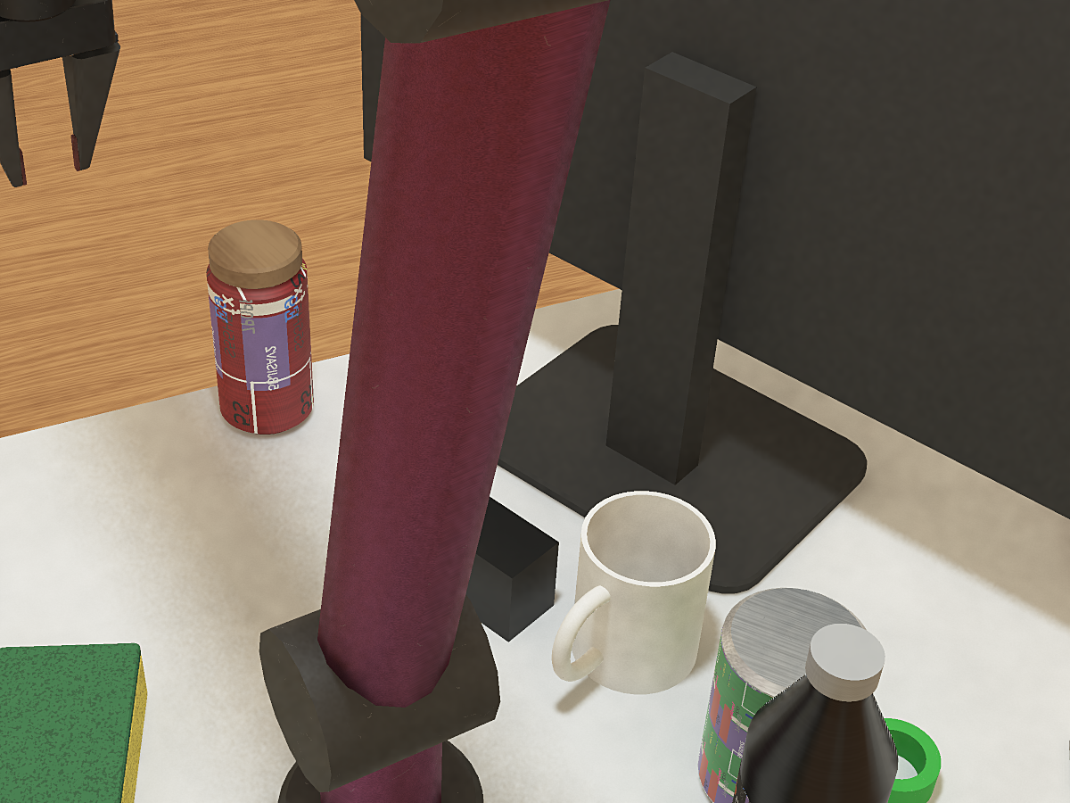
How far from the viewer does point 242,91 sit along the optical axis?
8.674ft

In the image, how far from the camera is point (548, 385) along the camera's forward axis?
107.3cm

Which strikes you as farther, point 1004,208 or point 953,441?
point 953,441

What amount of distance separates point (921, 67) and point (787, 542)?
31.5 centimetres

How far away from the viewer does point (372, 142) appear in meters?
1.079

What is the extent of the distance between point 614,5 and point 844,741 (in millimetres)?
434

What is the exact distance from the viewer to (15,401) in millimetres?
2020

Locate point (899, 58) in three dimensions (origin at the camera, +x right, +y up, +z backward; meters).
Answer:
(0.178, 0.168, -0.784)

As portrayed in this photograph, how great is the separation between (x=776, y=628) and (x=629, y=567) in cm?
15.4

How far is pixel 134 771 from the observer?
2.679 ft

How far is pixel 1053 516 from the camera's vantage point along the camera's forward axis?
101.4cm

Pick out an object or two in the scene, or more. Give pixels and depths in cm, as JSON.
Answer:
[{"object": "monitor", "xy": [808, 256], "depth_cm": 88.1}, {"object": "jar", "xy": [260, 326], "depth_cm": 97.3}]

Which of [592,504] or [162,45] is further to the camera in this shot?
[162,45]

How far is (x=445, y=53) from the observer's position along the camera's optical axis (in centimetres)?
41.7

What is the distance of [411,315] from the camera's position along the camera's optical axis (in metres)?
0.495

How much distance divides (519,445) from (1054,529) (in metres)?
0.340

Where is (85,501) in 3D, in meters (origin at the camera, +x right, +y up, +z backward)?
(-0.275, -0.061, -0.982)

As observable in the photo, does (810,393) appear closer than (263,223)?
No
